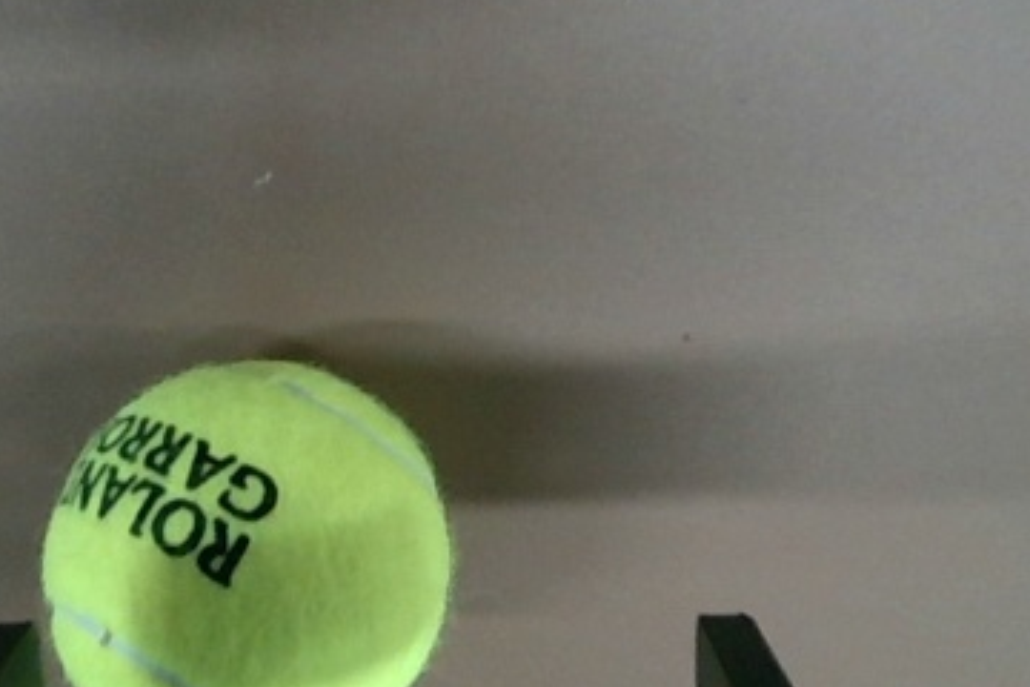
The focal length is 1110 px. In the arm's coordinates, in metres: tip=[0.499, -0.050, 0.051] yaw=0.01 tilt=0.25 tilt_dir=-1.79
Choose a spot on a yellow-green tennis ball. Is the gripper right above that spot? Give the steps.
Yellow-green tennis ball: pixel (250, 536)
Where the gripper would land: (374, 621)
Error right in the image ≈ -0.018 m
Error up in the image ≈ 0.016 m
Image right, in the arm's axes = (cos(yaw), sin(yaw)) = (cos(0.01), sin(0.01)) = (1.000, 0.010)
Image up, in the arm's axes = (-sin(yaw), cos(yaw)) = (-0.010, 1.000)
Move = error right × image right + error up × image up = -0.018 × (1.000, 0.010) + 0.016 × (-0.010, 1.000) = (-0.018, 0.016) m
New position = tip + move = (0.499, -0.050) + (-0.018, 0.016) = (0.481, -0.034) m
Distance to move = √((-0.018)² + 0.016²) = 0.024 m
Lined up (within 0.02 m)? 0.024 ≥ 0.02, so no
